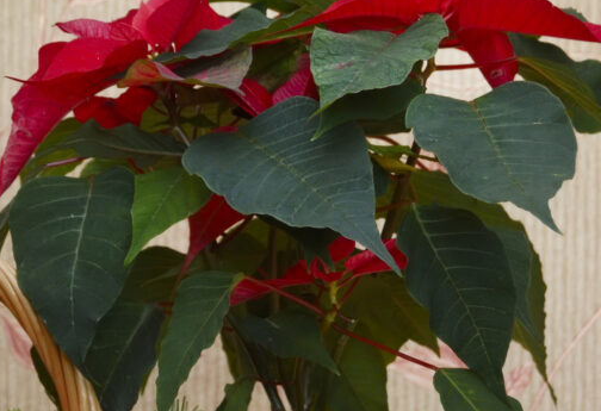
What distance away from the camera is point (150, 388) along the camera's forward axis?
905 millimetres

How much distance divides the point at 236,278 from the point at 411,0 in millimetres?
166

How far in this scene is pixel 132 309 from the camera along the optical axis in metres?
0.55

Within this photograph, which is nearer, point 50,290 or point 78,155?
point 50,290

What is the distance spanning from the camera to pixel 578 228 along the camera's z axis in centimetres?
95

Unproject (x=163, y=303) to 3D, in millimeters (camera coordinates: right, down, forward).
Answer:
(-81, 58, 586)

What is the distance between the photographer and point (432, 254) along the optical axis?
0.51 meters

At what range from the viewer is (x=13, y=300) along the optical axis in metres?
0.52

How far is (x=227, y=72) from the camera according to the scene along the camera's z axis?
1.64 ft

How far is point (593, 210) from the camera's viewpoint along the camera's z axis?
3.11 feet

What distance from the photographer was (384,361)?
0.61 m

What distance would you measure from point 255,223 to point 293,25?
0.14 meters

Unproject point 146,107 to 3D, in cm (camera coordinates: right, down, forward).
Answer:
(-9, -6, 56)

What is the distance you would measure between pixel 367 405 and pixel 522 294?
0.37ft

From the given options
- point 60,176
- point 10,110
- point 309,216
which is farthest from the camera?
point 10,110

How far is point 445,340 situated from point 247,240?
16 cm

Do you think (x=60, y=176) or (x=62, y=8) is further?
(x=62, y=8)

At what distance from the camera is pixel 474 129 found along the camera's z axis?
0.47 m

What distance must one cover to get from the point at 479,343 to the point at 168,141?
0.20m

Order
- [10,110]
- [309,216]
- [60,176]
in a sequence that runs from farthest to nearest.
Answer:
[10,110] > [60,176] > [309,216]

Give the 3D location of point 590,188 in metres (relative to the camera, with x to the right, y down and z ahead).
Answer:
(0.26, -0.01, 0.95)

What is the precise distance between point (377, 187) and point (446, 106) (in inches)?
3.2

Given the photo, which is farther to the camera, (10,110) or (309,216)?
(10,110)
